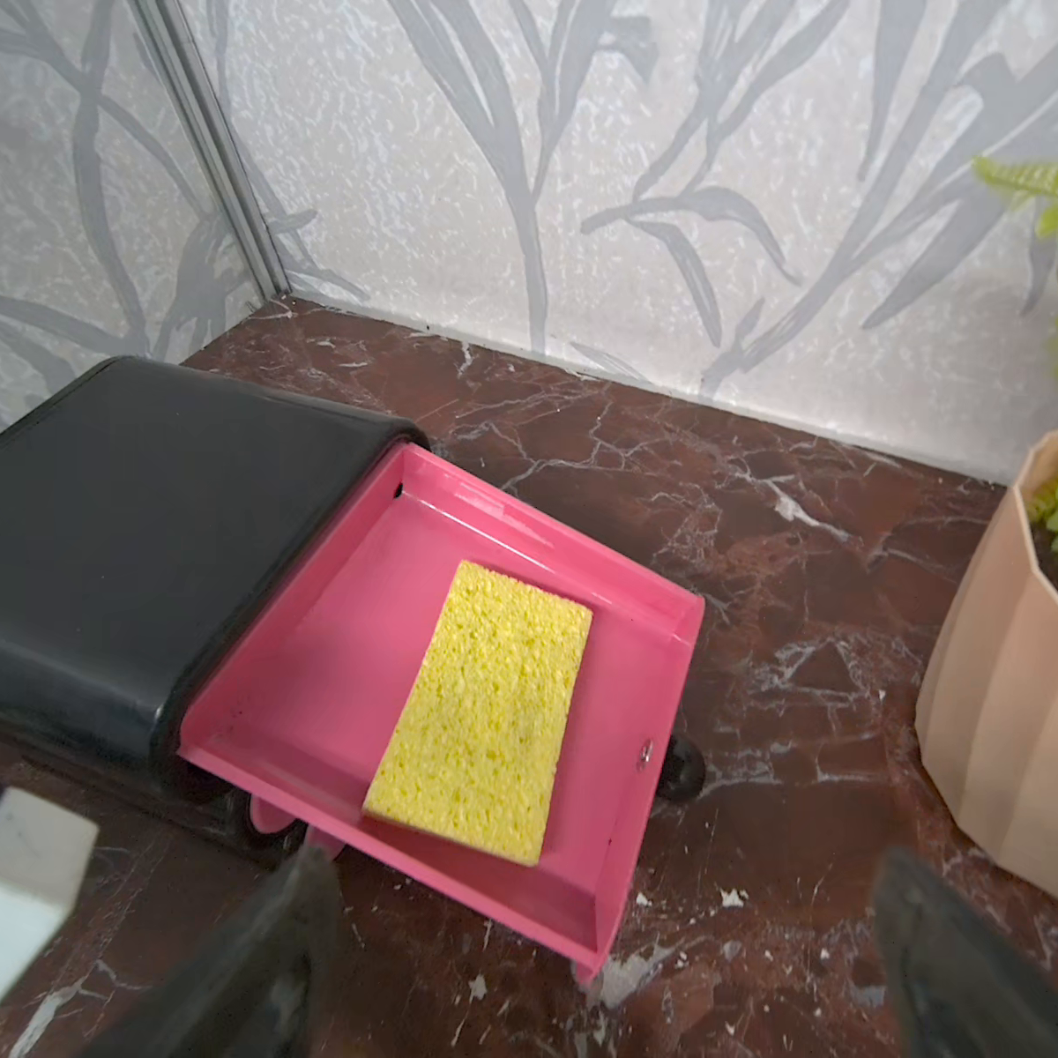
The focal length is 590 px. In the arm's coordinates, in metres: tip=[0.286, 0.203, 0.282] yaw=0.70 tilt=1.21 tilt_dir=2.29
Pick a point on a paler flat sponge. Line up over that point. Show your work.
Paler flat sponge: at (481, 723)
Where the gripper would land: (627, 1045)
Offset right in the image ≈ -0.064 m
Offset up in the image ≈ 0.100 m
Image right, in the arm's axes = (cos(yaw), sin(yaw)) = (cos(0.70), sin(0.70)) = (0.765, 0.644)
Image up, in the arm's axes = (-sin(yaw), cos(yaw)) = (-0.644, 0.765)
Move = offset right × image right + offset up × image up = -0.064 × (0.765, 0.644) + 0.100 × (-0.644, 0.765) = (-0.113, 0.035) m
New position = tip + move = (0.286, 0.203) + (-0.113, 0.035) = (0.173, 0.238) m
Length of the move = √((-0.113)² + 0.035²) = 0.118 m
Already lined up (within 0.02 m)? 0.118 ≥ 0.02, so no
